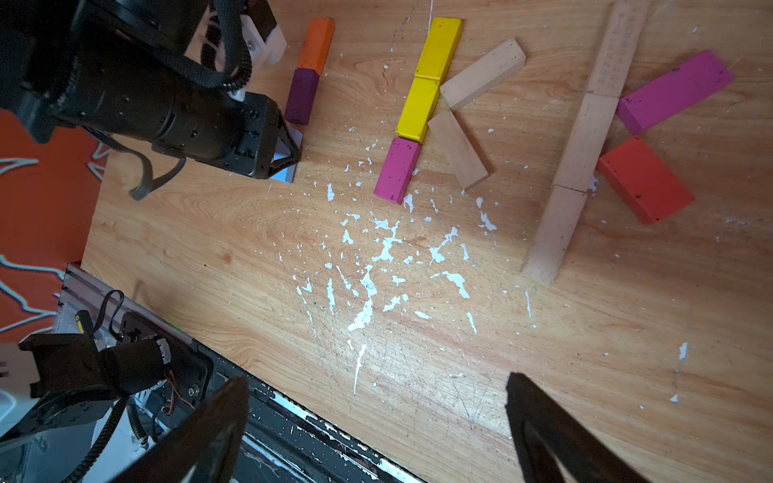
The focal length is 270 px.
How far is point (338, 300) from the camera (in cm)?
30.7
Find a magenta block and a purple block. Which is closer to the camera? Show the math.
Magenta block: pixel (395, 175), depth: about 28.0 cm
Purple block: pixel (688, 83), depth: about 20.3 cm
Depths: 20.3 < 28.0
Closer to the camera: purple block
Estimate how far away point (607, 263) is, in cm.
22.3
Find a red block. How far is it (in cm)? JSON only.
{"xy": [642, 180], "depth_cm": 20.8}
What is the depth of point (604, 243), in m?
0.225
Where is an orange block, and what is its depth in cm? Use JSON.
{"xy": [320, 25], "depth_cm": 33.5}
